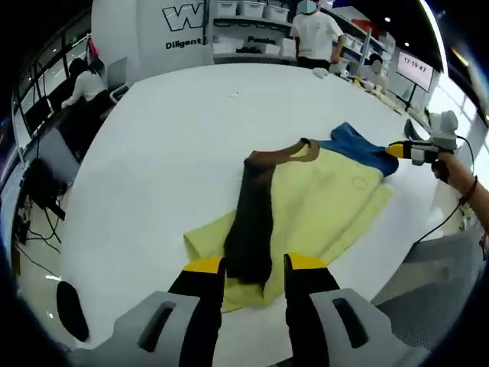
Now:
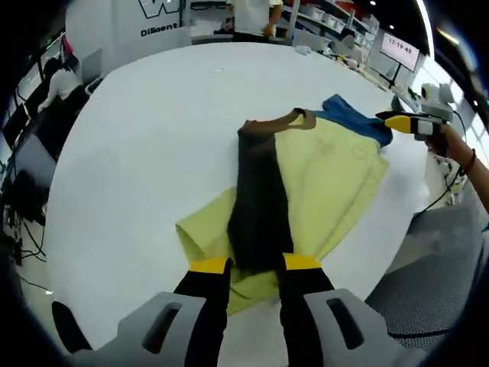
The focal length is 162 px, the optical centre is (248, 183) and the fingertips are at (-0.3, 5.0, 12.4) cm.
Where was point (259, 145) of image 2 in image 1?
[259, 175]
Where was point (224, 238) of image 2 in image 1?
[220, 251]
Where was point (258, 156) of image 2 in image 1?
[257, 185]
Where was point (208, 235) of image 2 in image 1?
[208, 247]
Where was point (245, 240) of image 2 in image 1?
[238, 255]
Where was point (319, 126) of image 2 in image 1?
[321, 157]
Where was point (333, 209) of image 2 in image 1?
[323, 235]
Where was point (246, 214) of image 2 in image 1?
[241, 234]
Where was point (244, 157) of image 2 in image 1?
[245, 185]
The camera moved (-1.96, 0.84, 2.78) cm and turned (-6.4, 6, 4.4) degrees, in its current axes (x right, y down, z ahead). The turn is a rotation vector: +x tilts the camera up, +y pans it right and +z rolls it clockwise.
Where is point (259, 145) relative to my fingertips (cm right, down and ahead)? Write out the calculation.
In image 1: (259, 175)
Lens distortion: small
With the camera's turn undone = (259, 175) rotated by (6.4, -6, -4.4) degrees = (241, 157)
Disparity in x = 241 − 259 = -18 px
Pixels from centre = 241 − 248 = -7 px
Depth = (focal length × move right − pixels from centre × move ahead) ÷ disparity = (162 × (-1.96) − (-7) × 2.78) ÷ (-18) = (-317.52 − (-19.46)) ÷ (-18) = -298.06 ÷ (-18) = 16.6 cm
Right of the camera = (x − centre x) × depth ÷ focal length = (259 − 248) × 16.6 ÷ 162 = 1.1 cm
Down from the camera = (y − centre y) × depth ÷ focal length = (145 − 183) × 16.6 ÷ 162 = -3.9 cm
Offset = (right, down, depth) − fingertips = (1.1, -3.9, 16.6) − (-0.3, 5.0, 12.4) = (1.4, -8.9, 4.2) cm
Between the fingers? no
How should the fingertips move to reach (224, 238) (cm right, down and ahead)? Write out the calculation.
In image 1: (220, 251)
Lens distortion: small
With the camera's turn undone = (220, 251) rotated by (6.4, -6, -4.4) degrees = (208, 234)
Disparity in x = 208 − 224 = -16 px
Pixels from centre = 208 − 248 = -40 px
Depth = (focal length × move right − pixels from centre × move ahead) ÷ disparity = (162 × (-1.96) − (-40) × 2.78) ÷ (-16) = (-317.52 − (-111.2)) ÷ (-16) = -206.32 ÷ (-16) = 12.9 cm
Right of the camera ≈ -2.0 cm
Down from the camera ≈ 4.7 cm
Offset = (right, down, depth) − fingertips = (-2.0, 4.7, 12.9) − (-0.3, 5.0, 12.4) = (-1.7, -0.3, 0.5) cm
Between the fingers? yes
